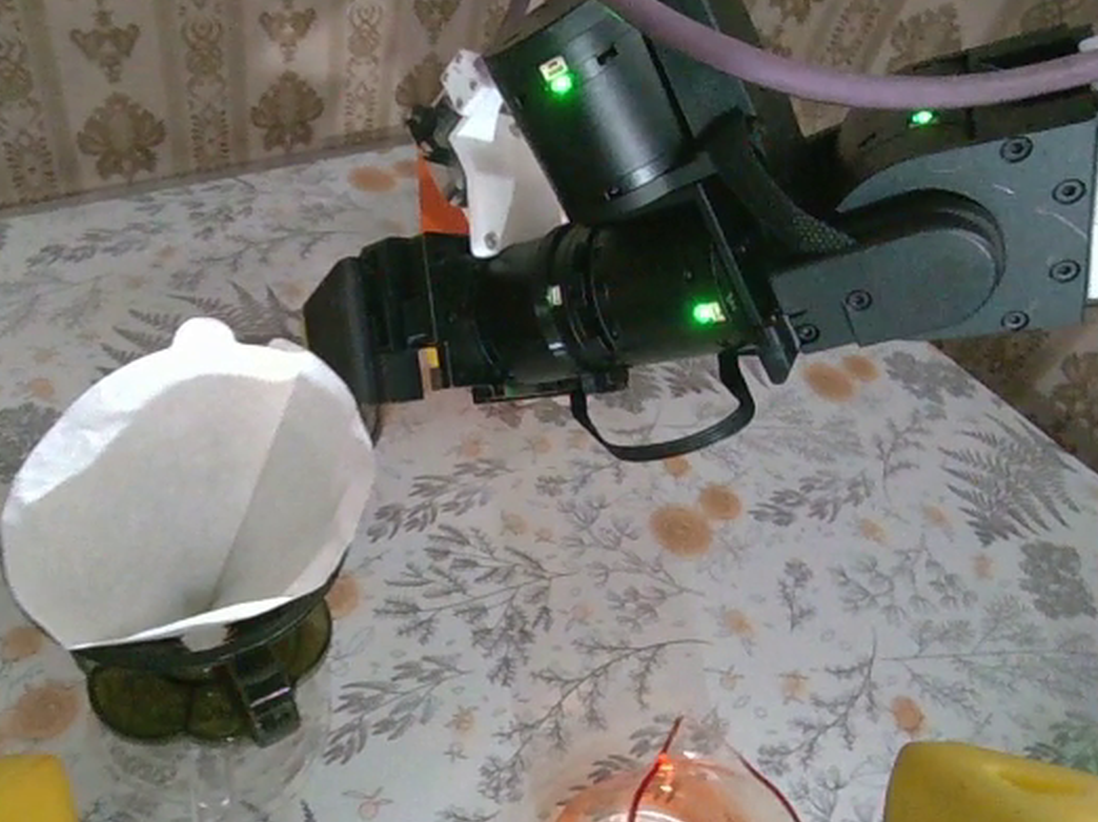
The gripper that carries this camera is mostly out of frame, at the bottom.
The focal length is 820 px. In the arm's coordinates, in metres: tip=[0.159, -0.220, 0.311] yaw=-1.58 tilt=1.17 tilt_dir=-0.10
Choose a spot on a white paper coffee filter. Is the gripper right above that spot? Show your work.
White paper coffee filter: pixel (194, 497)
Spot straight below the gripper: below the image
Gap right in the image: about -0.069 m
Gap up in the image: about 0.146 m
Image right, in the arm's axes = (cos(yaw), sin(yaw)) = (cos(-1.58), sin(-1.58)) = (-0.009, -1.000)
Image up, in the arm's axes = (-sin(yaw), cos(yaw)) = (1.000, -0.009)
Move = gap right * image right + gap up * image up = -0.069 * (-0.009, -1.000) + 0.146 * (1.000, -0.009) = (0.147, 0.068) m
Target = tip + move = (0.159, -0.220) + (0.147, 0.068) = (0.306, -0.152) m
Distance to move = sqrt(0.147^2 + 0.068^2) = 0.162 m
Lined up (within 0.02 m)? 0.162 >= 0.02, so no
